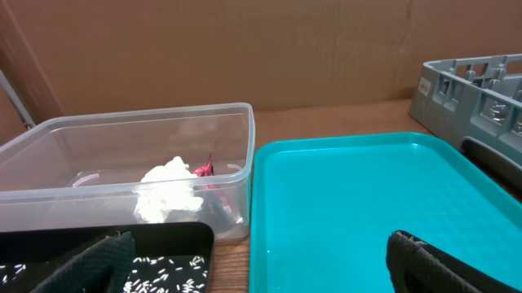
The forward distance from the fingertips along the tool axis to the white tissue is 0.132 m.
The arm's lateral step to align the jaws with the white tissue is 0.088 m left.
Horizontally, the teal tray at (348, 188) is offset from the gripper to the right.
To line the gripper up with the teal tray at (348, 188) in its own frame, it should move 0.118 m right and 0.136 m down.
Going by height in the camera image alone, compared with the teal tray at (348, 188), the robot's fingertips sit lower.
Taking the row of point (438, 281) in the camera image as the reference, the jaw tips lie above it.
